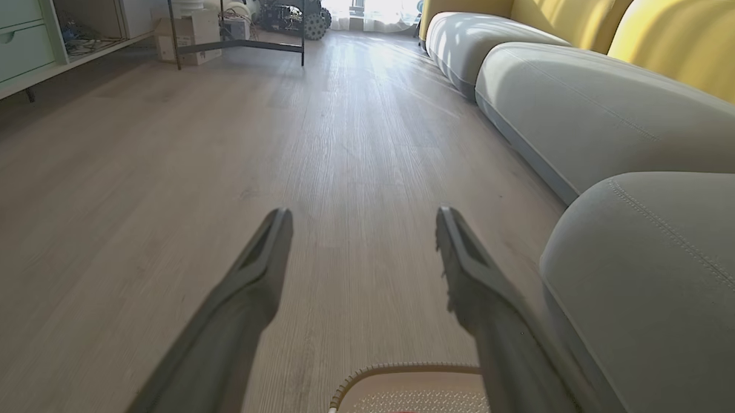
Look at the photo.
Taking depth into account, what's the distance between the spot at pixel <58, 156> and the spot at pixel <685, 40>? approximately 2.20 m
What's the distance to the spot at pixel <463, 110> from the camera position? approximately 1.79 m
Please identify which of the spot at pixel <58, 156> and the spot at pixel <393, 84> is nearest the camera. the spot at pixel <58, 156>
The spot at pixel <361, 14> to the spot at pixel <619, 136>, how far? approximately 3.29 m
Where along the depth axis is the spot at pixel <344, 22>, counting from the camera? approximately 3.51 m
Not the pixel distance, the real one: how far is the spot at pixel <393, 84> from the spot at pixel <344, 22>? approximately 1.87 m
Is the spot at pixel <685, 40> farther from the camera than the spot at pixel <619, 136>, or is it the other way around? the spot at pixel <685, 40>
